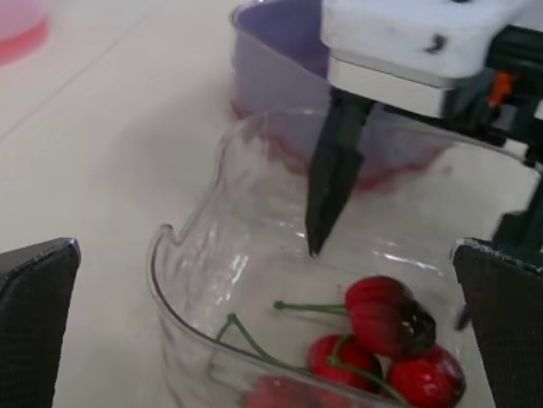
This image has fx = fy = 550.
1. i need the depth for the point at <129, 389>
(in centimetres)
22.3 centimetres.
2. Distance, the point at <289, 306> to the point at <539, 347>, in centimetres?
19.5 centimetres.
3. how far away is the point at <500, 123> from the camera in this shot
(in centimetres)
19.2 centimetres.
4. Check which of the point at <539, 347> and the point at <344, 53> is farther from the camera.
The point at <344, 53>.
